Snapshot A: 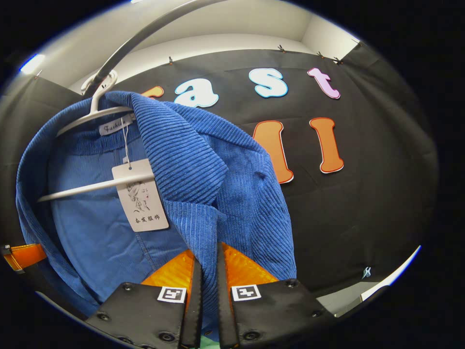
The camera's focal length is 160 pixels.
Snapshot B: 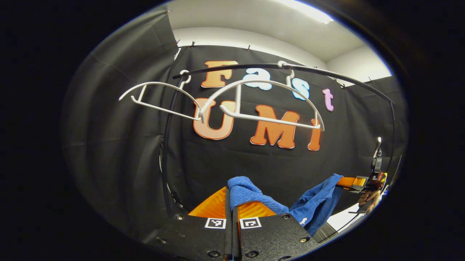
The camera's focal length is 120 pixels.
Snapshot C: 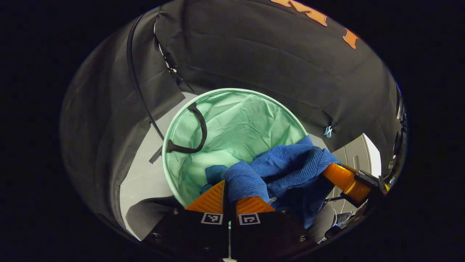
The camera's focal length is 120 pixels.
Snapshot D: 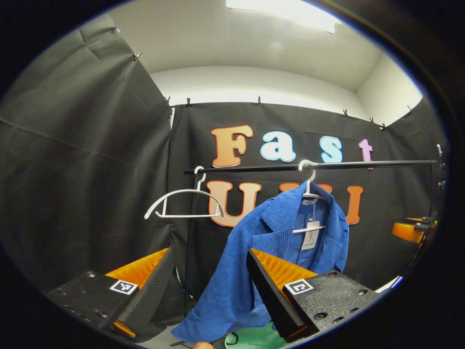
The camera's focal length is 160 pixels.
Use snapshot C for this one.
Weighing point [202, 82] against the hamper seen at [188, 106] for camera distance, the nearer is the hamper seen at [188, 106].
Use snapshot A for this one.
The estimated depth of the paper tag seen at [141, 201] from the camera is 0.144 m.
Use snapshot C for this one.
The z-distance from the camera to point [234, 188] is 0.122 m.
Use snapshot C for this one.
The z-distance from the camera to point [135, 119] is 0.557 m.
